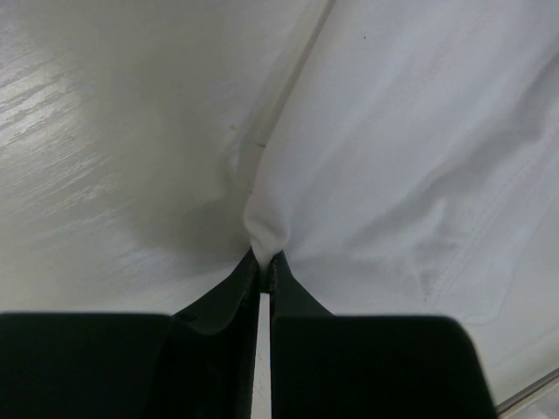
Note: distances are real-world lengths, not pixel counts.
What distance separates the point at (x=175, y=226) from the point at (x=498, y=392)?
39.4 centimetres
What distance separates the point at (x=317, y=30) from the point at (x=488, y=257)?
16.4 centimetres
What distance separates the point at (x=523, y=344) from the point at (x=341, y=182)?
29.2 centimetres
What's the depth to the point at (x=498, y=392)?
35.4 centimetres
